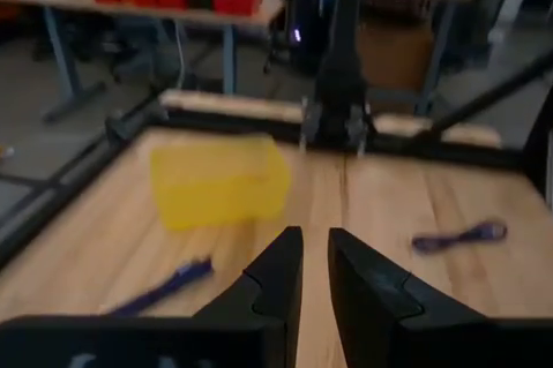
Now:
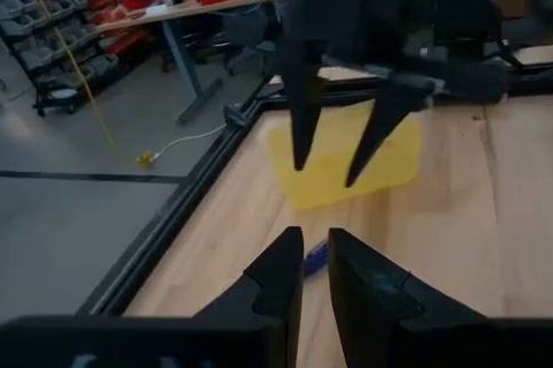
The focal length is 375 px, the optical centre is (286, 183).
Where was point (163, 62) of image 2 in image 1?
[35, 50]
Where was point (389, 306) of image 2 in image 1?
on the gripper
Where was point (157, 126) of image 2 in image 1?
[17, 118]
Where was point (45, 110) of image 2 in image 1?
out of view
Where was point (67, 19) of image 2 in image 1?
out of view
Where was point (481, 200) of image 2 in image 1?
hidden
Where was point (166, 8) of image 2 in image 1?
out of view
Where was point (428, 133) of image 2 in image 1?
[298, 174]
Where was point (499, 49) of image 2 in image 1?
[362, 112]
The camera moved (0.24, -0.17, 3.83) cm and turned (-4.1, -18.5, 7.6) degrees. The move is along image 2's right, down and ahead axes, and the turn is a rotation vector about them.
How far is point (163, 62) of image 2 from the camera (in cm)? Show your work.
In image 1: (35, 50)
Lens distortion: small
With the camera's turn undone = (35, 50) rotated by (4.1, 18.5, -7.6) degrees = (165, 64)
Disparity in x = 165 - 163 = 2 px, too small to triangulate
Estimated depth ≈ 397.9 cm
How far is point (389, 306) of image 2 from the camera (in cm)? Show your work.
In image 1: it moves with the camera, so can't triangulate
Estimated depth ≈ 6.3 cm
